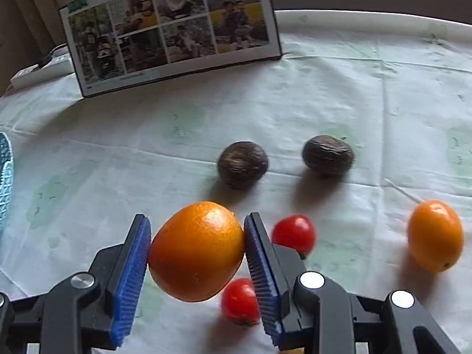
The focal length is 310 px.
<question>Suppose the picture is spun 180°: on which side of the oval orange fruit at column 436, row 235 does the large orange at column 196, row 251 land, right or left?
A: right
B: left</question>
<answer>A</answer>
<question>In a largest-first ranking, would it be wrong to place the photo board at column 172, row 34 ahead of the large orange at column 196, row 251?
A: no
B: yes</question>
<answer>A</answer>
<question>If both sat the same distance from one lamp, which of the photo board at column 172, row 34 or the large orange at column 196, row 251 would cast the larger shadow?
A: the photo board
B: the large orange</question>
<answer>A</answer>
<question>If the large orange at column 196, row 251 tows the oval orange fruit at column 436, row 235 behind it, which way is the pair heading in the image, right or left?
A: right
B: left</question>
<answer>B</answer>
